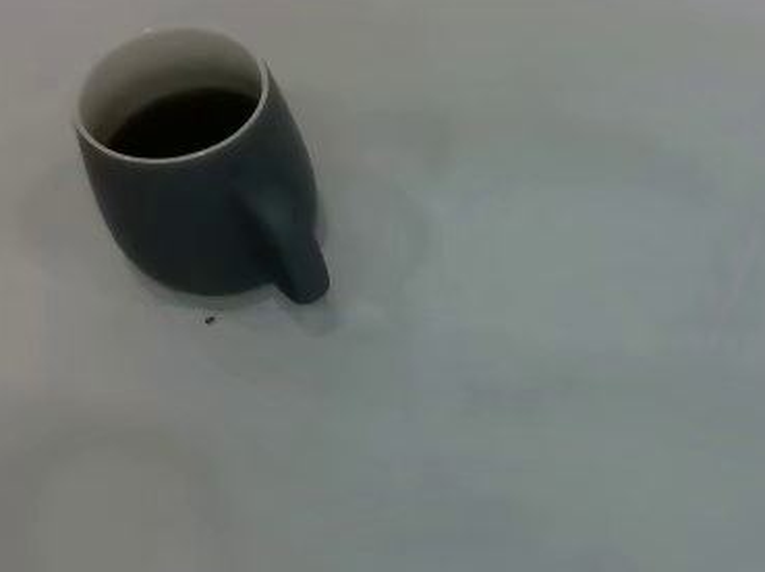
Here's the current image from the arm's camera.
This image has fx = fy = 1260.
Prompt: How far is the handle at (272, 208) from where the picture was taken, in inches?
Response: ~21.2 in

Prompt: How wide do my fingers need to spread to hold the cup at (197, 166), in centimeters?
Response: ~9.0 cm

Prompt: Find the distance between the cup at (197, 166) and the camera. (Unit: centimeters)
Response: ~52.1 cm

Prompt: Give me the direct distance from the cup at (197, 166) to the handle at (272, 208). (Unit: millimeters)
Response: ~35 mm

